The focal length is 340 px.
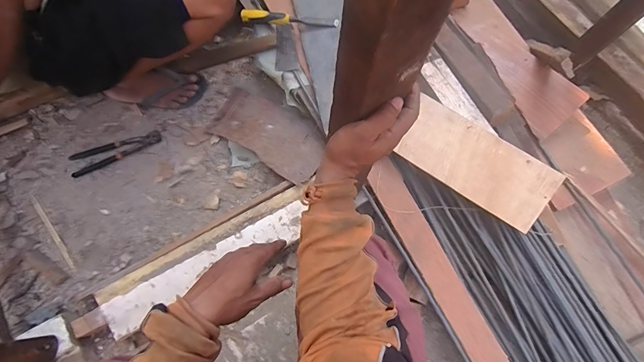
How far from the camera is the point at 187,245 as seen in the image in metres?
0.749

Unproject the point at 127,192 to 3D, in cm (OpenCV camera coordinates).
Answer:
(-48.6, 2.9, 84.7)

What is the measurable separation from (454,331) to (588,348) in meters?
0.256

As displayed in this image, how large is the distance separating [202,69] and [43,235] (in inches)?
21.89

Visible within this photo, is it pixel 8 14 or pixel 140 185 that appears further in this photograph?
pixel 140 185

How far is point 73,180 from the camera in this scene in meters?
0.846

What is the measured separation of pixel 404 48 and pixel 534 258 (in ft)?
1.980

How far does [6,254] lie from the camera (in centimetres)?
78.2

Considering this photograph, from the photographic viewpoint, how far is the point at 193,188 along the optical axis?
2.817 feet

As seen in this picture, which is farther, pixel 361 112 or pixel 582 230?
pixel 582 230

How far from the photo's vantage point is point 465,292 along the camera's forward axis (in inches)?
27.18

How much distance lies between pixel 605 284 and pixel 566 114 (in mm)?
390

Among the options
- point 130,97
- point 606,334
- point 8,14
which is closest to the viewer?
point 8,14

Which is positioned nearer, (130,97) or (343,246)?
(343,246)

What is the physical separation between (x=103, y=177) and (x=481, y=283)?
0.936 metres

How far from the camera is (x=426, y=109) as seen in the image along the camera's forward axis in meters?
0.714

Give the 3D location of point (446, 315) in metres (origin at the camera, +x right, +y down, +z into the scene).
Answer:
(0.250, 0.269, 0.678)

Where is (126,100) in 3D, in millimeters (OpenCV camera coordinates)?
(-518, -212, 899)

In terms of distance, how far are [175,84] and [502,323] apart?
95.6 centimetres

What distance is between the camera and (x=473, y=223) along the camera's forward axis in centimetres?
72.4

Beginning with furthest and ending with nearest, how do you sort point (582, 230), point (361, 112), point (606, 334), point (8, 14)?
point (582, 230) > point (606, 334) > point (8, 14) > point (361, 112)

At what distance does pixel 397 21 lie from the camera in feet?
0.806

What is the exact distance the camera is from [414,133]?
0.734m
